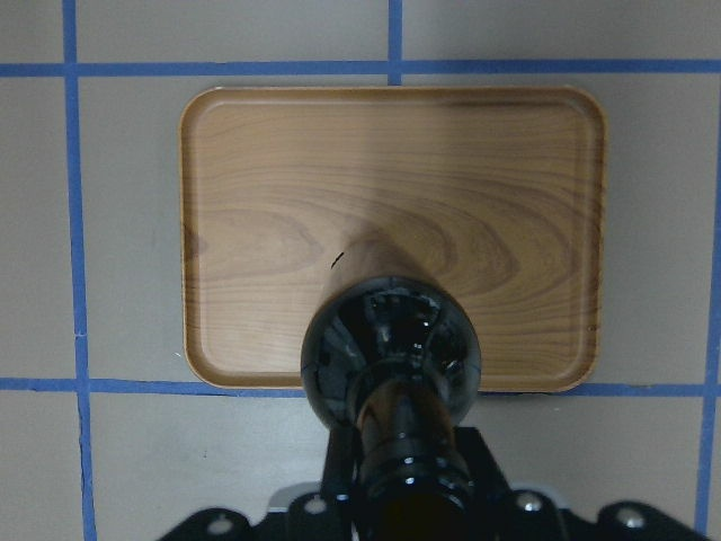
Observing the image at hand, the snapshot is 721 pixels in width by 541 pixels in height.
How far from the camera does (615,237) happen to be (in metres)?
0.388

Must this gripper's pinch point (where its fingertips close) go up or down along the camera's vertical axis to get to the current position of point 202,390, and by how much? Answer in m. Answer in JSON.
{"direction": "down", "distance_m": 0.036}

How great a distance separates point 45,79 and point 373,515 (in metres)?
0.414

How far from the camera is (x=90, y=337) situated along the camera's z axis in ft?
1.329

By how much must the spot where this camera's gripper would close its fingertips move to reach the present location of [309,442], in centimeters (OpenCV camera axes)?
(-5.6, 7.7, 24.7)

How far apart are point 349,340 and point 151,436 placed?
293 millimetres

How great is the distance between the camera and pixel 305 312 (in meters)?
0.397

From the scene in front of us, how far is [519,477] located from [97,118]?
42.4cm

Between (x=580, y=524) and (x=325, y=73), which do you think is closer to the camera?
(x=580, y=524)

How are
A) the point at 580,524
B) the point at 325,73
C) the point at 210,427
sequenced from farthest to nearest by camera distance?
the point at 210,427, the point at 325,73, the point at 580,524

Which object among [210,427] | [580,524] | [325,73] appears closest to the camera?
[580,524]

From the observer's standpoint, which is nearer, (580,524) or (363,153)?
(580,524)

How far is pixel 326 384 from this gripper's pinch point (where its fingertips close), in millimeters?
47

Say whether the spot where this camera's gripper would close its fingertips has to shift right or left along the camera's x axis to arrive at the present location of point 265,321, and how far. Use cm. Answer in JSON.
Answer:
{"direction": "left", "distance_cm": 8.8}

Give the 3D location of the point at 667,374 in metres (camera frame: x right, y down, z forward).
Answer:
(0.230, 0.080, 0.397)

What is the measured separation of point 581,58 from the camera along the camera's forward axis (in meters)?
0.378

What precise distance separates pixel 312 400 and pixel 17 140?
1.118ft

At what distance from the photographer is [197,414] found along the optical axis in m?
0.408

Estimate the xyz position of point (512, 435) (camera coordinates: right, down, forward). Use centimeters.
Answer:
(11.3, 12.9, 40.3)

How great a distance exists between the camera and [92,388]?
40.8cm

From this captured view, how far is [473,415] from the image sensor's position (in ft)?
1.321

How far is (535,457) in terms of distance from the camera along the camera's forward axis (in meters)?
0.405

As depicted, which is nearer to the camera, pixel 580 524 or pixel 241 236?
pixel 580 524

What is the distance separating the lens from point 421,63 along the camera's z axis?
381 mm

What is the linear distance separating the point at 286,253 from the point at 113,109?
0.168 m

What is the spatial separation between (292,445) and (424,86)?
0.291 metres

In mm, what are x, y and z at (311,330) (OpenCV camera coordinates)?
(-21, 24, 207)
